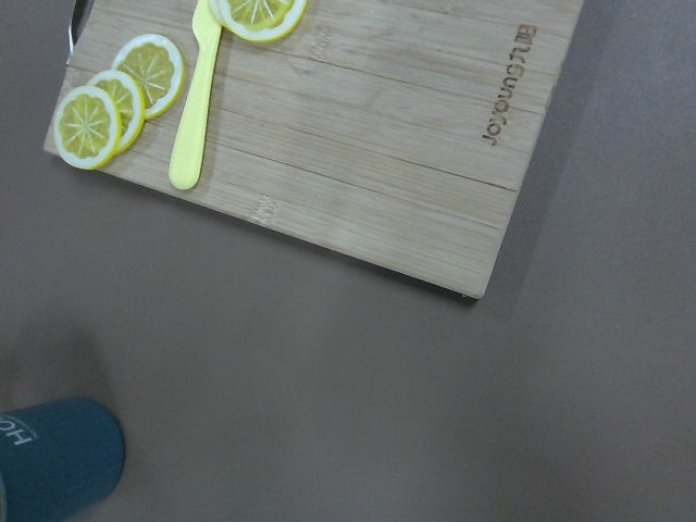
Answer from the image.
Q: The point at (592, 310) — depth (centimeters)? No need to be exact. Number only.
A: 28
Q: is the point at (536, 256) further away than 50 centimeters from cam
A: nope
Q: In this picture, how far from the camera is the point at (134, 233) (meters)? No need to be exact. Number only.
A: 0.36
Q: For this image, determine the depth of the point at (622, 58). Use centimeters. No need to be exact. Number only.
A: 28
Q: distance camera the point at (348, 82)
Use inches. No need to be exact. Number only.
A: 12
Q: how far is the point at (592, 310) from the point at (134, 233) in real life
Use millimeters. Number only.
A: 304
